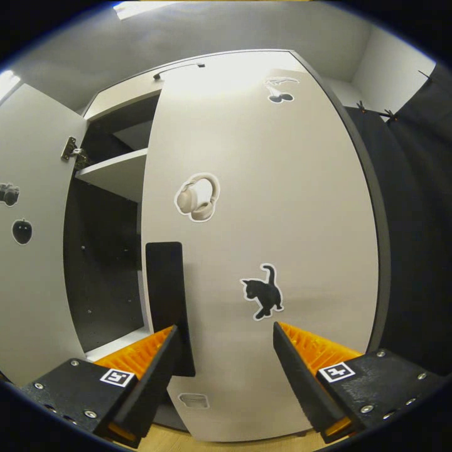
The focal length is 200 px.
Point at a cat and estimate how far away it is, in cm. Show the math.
Pixel: (263, 291)
Edges: (243, 296), (279, 287)
Span in pixels = √((279 − 243)² + (296 − 287)²) = 37 px
Physical span ≈ 3.4 cm
Depth = focal length × physical span ÷ span in pixels = 200 × 3.4 ÷ 37 = 18.4 cm
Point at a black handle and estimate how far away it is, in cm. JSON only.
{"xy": [166, 295], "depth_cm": 16.1}
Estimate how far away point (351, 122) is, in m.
0.180
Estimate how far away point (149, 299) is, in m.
0.162
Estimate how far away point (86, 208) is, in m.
0.348
